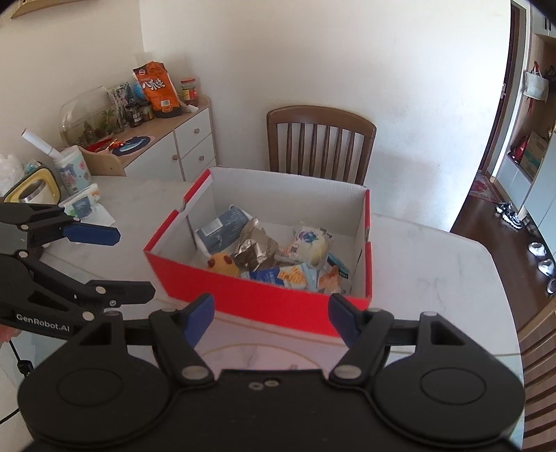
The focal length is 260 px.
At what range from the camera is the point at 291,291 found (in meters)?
0.263

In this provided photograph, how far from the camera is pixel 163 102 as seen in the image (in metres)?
0.886

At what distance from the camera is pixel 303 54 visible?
823 millimetres

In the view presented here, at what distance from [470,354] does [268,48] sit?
110.8 cm

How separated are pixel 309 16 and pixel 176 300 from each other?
1022 millimetres

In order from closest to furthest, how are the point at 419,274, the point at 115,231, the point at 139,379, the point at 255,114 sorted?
the point at 139,379 < the point at 115,231 < the point at 419,274 < the point at 255,114

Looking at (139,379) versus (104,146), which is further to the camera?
(104,146)

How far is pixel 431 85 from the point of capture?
0.746 metres

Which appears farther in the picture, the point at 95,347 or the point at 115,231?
the point at 115,231

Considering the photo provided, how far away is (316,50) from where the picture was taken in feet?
2.617

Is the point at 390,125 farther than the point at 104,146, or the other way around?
the point at 390,125

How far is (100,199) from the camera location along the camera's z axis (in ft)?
1.892

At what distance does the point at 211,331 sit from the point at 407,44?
3.576ft

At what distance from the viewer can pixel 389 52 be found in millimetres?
715

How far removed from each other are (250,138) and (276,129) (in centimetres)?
17.7

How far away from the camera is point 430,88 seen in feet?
2.478

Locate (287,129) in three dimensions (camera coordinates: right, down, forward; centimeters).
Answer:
(6.8, -46.1, 103.6)

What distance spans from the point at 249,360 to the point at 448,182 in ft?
3.900

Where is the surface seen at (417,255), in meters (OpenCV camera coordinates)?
(0.271, 0.032, 0.429)

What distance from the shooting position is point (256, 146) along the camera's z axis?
117.0cm

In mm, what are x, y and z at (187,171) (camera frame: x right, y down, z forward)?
(-354, -274, 1016)

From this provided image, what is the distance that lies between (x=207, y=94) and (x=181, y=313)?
1189 millimetres

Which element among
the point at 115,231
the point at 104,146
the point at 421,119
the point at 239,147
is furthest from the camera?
the point at 239,147
